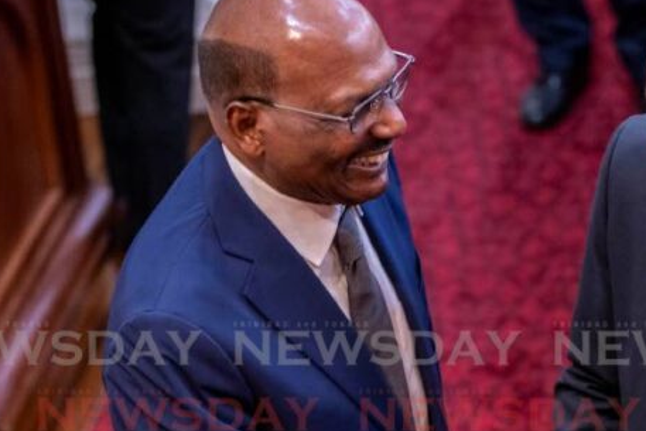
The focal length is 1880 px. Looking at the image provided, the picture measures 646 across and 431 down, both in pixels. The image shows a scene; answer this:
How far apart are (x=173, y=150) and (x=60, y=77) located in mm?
331

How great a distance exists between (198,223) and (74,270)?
87.1 inches

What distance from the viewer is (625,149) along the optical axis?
7.51 feet

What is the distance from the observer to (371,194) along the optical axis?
2263mm

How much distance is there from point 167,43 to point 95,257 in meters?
0.61

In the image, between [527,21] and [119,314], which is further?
[527,21]

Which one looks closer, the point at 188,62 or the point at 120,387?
the point at 120,387

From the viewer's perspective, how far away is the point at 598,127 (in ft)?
15.6

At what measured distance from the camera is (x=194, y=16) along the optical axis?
434 centimetres

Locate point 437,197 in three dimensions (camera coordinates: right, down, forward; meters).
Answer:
(0.28, -0.05, 4.61)

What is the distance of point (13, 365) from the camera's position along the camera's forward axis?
13.4 feet

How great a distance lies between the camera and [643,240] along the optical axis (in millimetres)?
2274

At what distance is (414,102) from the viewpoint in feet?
16.2

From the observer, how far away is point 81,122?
5.19 metres

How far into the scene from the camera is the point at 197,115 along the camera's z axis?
5.15 meters

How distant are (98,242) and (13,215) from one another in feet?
1.13

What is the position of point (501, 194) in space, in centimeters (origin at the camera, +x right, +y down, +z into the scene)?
(44, -5, 459)

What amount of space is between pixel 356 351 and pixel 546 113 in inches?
100

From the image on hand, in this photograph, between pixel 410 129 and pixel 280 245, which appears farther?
pixel 410 129

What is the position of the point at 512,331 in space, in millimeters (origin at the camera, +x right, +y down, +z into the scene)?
(423, 259, 4178)

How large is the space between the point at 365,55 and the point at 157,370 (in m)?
0.44
